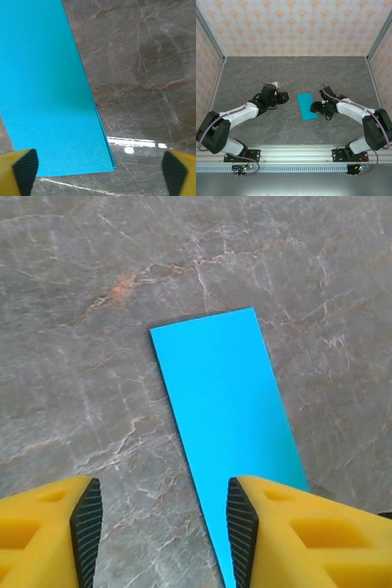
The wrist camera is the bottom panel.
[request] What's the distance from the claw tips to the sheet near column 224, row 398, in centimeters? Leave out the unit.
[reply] 15.7
